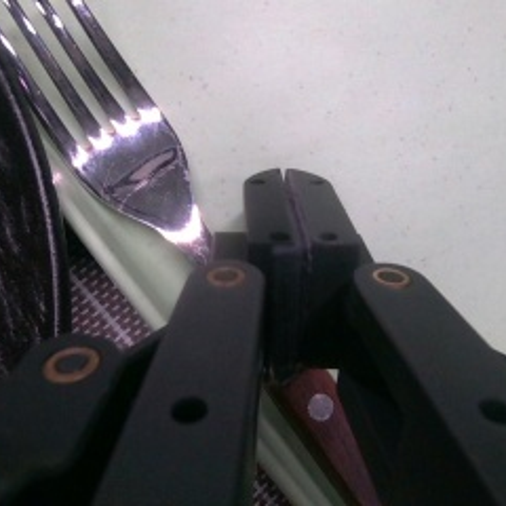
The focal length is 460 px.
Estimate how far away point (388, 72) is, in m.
0.12
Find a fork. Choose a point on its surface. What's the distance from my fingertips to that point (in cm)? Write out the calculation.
Where the fingertips would meet: pixel (271, 233), depth ≈ 10.8 cm
Fork: pixel (127, 161), depth ≈ 10.3 cm
Forward = object depth - fingertip depth = 10.3 - 10.8 = -0.5 cm
Right of the fingertips ≈ -3.2 cm
Down from the fingertips ≈ -1.6 cm
Straight-line distance = √(forward² + right² + down²) = √((-0.5)² + (-3.2)² + (-1.6)²) = 3.6 cm
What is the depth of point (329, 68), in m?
0.11
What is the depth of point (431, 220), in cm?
11.4
